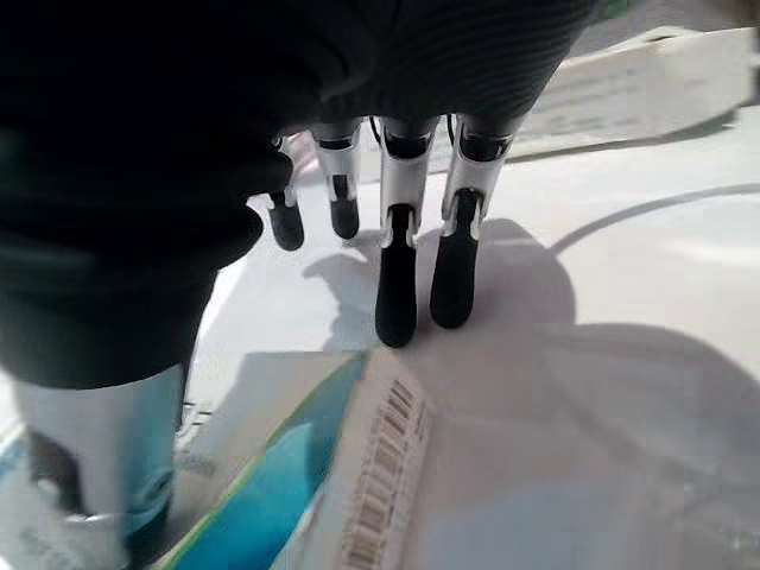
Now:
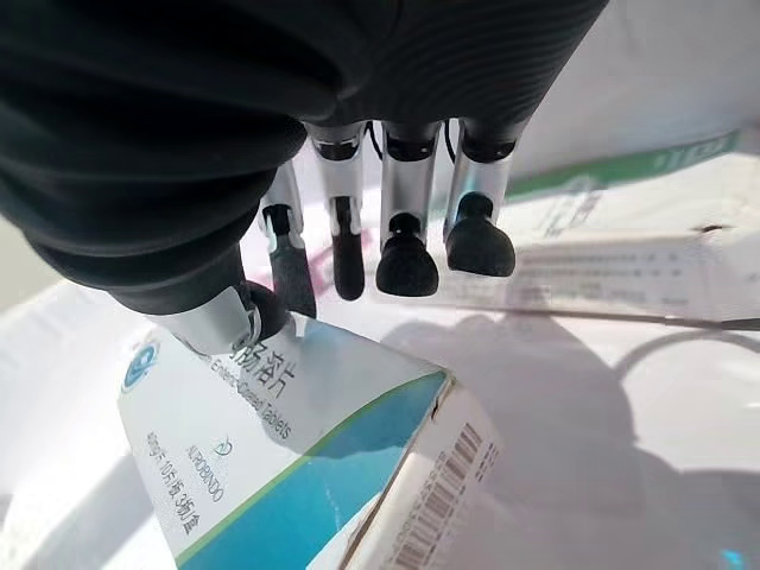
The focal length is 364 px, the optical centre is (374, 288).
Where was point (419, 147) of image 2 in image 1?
on the gripper
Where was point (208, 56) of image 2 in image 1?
on the gripper
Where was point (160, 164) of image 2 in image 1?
on the gripper
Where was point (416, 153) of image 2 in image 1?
on the gripper
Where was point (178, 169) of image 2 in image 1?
on the gripper
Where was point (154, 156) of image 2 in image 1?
on the gripper
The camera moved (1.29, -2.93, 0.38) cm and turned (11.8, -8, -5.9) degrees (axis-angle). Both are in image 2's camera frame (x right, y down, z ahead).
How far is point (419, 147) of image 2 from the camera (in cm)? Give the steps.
In image 1: it moves with the camera, so can't triangulate
Depth: about 10.2 cm
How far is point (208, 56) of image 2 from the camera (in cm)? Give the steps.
In image 1: it moves with the camera, so can't triangulate
Depth: about 4.6 cm
